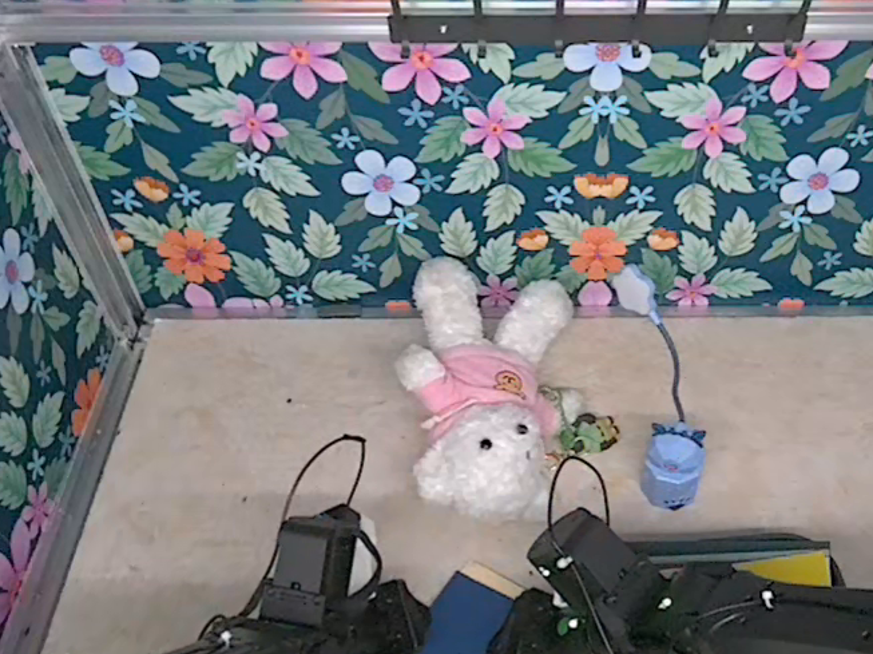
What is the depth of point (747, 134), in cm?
107.2
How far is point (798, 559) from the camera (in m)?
0.928
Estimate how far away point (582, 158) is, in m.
1.091
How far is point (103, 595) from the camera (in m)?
0.992
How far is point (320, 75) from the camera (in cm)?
101.1
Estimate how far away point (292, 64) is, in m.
1.000
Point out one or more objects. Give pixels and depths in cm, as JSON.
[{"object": "small green flower toy", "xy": [595, 435], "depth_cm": 108.5}, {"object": "white plush bunny toy", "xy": [488, 419], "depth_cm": 99.0}, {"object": "dark teal storage box", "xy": [722, 558], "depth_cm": 92.3}, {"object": "blue cat desk lamp", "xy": [674, 459], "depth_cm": 98.6}]
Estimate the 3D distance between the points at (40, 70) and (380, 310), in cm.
45.2
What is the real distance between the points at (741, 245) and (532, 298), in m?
0.269
